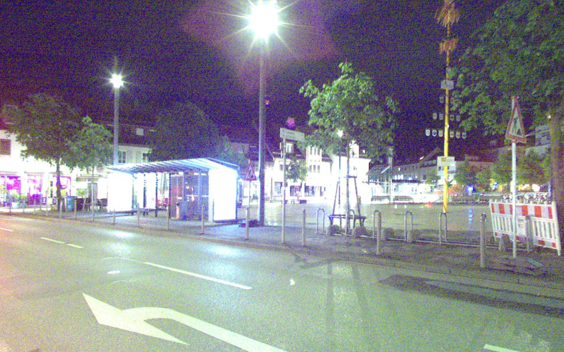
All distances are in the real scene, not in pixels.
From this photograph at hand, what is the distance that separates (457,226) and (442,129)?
1088 cm

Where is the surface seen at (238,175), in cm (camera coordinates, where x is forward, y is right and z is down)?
(1533, -184, -3)

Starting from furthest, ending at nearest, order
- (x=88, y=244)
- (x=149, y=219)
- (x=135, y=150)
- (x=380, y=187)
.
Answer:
(x=380, y=187) > (x=135, y=150) > (x=149, y=219) > (x=88, y=244)

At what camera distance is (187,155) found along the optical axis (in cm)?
3221

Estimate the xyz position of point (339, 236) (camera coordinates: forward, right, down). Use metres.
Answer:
(11.09, 1.73, 1.78)

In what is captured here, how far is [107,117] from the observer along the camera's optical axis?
4027 centimetres

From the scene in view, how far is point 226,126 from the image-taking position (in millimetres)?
53485

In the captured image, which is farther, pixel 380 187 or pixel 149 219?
pixel 380 187

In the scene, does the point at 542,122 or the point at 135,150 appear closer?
the point at 542,122

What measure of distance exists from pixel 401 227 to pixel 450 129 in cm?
1274

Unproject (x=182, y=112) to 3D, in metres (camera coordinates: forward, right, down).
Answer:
(33.64, -9.14, -5.67)

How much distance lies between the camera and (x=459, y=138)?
2392 centimetres

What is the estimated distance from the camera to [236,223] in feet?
50.0

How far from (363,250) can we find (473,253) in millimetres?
2304

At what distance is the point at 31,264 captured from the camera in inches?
277

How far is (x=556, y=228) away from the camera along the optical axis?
8003 mm

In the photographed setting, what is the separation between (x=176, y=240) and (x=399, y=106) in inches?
316

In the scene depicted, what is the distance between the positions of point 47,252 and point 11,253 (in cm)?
73

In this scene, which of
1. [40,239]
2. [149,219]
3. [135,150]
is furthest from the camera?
[135,150]

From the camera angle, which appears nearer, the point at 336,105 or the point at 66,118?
the point at 336,105

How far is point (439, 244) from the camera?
9.33m

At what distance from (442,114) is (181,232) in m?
18.3

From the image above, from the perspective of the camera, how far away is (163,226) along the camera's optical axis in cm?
1473
